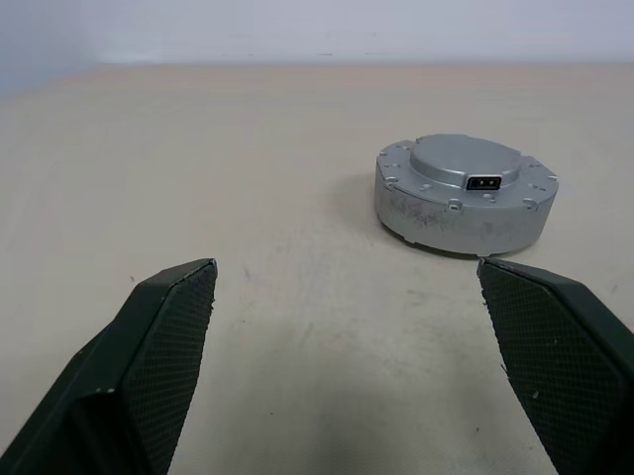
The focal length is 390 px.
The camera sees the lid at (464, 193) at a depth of 0.170 m.
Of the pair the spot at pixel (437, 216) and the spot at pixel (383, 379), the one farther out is the spot at pixel (437, 216).
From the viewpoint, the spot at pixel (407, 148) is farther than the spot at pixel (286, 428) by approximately 0.097 m.
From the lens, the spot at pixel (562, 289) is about 0.074 m away.
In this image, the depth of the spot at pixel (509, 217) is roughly 0.166 m.
